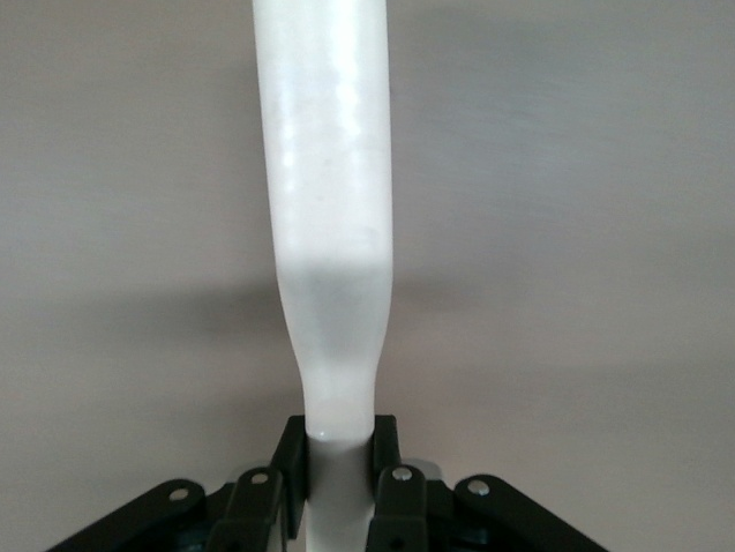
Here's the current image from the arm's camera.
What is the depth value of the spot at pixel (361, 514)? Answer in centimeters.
~15 cm

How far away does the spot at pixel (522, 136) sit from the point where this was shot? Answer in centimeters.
~21 cm

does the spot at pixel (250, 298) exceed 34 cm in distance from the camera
no

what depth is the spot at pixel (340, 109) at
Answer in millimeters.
~130 mm

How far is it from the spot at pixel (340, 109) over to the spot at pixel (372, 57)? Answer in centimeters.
~2 cm

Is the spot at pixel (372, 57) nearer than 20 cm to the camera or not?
yes

